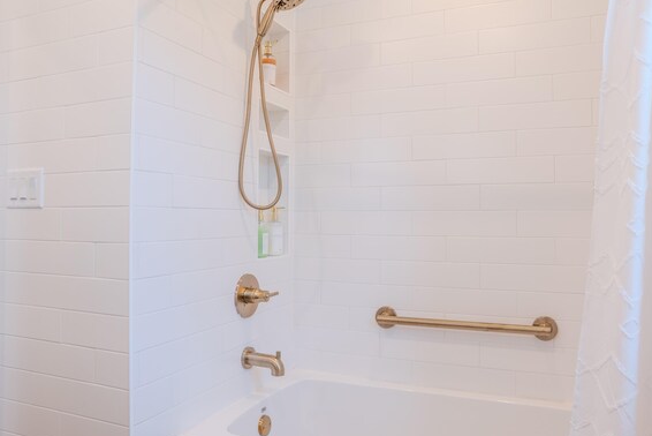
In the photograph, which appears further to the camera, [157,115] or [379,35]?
[379,35]

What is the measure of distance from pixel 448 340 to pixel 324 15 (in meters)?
1.45

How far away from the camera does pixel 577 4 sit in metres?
1.66

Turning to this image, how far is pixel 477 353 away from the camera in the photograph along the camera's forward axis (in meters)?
1.79

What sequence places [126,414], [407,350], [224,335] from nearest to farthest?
[126,414]
[224,335]
[407,350]

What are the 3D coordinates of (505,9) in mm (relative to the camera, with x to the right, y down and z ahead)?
(673, -781, 1747)

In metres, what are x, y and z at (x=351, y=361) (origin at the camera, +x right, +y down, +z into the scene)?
(0.11, 0.60, 1.98)

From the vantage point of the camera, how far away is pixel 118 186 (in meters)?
1.25

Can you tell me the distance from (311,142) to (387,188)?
40 cm

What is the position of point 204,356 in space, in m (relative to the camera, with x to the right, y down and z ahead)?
(-0.39, 0.44, 1.52)

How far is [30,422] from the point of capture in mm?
1382

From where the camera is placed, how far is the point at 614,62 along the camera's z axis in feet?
2.96

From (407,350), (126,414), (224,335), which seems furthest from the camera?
(407,350)

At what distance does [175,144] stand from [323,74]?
862mm

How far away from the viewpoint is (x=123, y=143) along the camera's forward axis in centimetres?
125

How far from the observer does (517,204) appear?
1731 mm

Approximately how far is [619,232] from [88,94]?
133cm

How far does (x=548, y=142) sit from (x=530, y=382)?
876mm

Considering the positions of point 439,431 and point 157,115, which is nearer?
point 157,115

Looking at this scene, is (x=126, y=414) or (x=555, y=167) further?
(x=555, y=167)

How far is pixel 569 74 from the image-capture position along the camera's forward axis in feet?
5.48

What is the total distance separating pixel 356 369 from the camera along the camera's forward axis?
6.46 feet

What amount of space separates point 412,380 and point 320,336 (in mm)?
419
